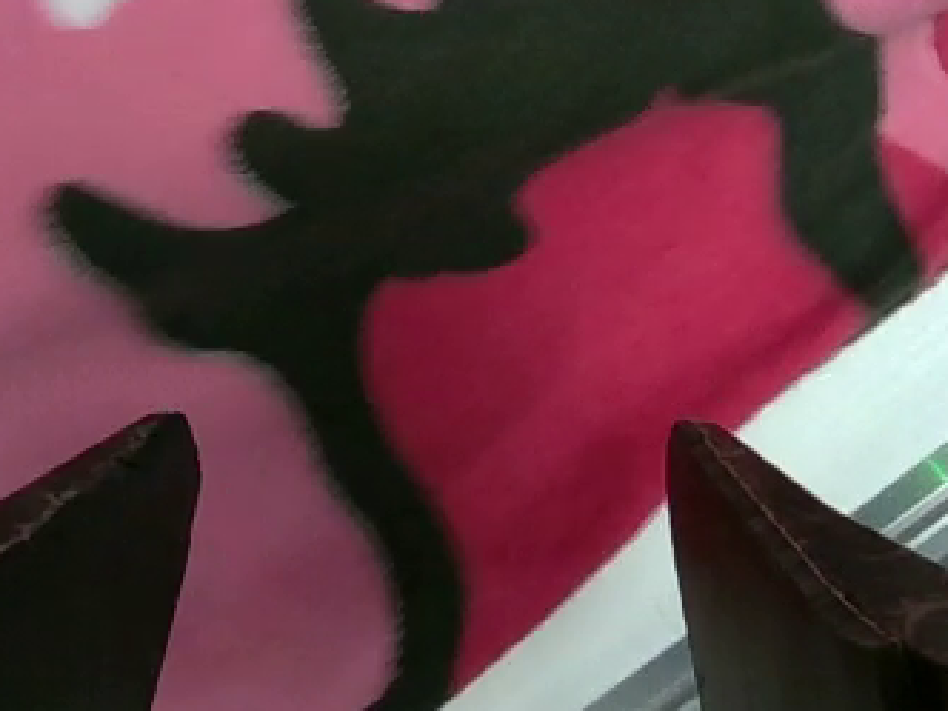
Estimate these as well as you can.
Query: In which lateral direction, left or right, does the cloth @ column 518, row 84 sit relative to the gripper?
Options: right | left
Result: right
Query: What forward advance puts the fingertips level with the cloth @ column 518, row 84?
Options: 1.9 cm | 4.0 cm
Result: 4.0 cm
